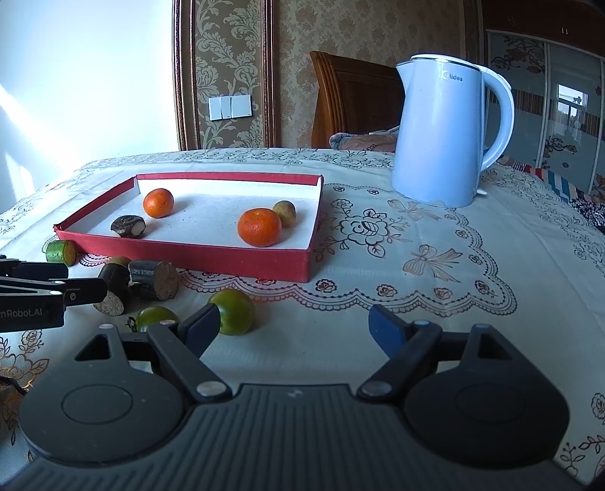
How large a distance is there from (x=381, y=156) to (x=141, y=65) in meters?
0.866

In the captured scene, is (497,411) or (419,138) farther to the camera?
(419,138)

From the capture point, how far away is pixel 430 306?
0.206m

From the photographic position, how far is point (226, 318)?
176mm

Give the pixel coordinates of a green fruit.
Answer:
(232, 311)

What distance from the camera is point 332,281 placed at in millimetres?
240

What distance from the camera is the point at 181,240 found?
0.989 ft

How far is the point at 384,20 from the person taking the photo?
4.119 feet

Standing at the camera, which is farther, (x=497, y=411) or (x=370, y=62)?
(x=370, y=62)

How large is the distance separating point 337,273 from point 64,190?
2.143 ft

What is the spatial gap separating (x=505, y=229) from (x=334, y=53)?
1.269 meters

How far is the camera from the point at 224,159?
23.86 inches

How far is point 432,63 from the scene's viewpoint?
0.310 metres

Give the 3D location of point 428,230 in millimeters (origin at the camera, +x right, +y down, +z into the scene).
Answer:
(165, -11, 314)

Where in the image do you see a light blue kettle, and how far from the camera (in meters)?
[444,132], 0.347 meters

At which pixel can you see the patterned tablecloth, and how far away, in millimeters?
(435, 272), 246 millimeters

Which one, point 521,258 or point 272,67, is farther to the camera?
point 272,67

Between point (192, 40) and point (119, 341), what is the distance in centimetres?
106.4

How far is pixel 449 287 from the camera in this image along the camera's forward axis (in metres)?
0.222

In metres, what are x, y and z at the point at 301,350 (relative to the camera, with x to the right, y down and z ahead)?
(0.006, 0.074, 0.177)
